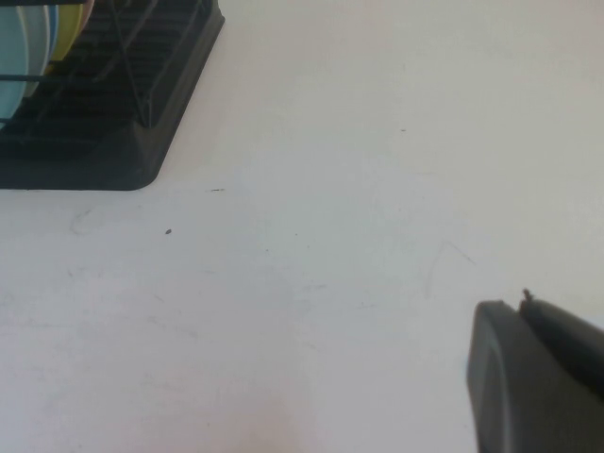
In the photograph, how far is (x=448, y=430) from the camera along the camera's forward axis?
24.2 cm

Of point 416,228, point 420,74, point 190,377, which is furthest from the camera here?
point 420,74

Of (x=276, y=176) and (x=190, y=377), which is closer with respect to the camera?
(x=190, y=377)

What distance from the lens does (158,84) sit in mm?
432

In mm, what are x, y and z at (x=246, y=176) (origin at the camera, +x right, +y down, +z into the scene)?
(-33, -38, 390)

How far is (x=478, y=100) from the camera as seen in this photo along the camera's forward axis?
1.491 ft

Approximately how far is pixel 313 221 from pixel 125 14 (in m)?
0.306

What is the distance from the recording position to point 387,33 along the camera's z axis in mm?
565

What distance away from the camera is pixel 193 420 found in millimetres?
251

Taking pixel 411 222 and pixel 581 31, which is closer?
pixel 411 222

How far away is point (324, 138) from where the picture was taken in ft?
1.387

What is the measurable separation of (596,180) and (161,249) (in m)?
0.277

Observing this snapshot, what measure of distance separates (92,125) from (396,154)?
0.206 meters

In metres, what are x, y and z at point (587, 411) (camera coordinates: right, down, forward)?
(0.035, 0.021, 0.068)

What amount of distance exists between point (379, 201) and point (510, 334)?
0.271 m

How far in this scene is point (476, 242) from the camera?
329 millimetres

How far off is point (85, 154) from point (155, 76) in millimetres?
96

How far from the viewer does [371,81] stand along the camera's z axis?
0.489 meters

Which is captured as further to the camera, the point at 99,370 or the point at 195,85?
the point at 195,85

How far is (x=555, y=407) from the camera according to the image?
0.227 feet

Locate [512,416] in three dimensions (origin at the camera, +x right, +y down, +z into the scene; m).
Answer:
(0.025, 0.021, 0.067)

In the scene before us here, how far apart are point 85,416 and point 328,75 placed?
0.352 metres

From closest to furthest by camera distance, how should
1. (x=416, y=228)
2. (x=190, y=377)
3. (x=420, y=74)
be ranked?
(x=190, y=377) → (x=416, y=228) → (x=420, y=74)
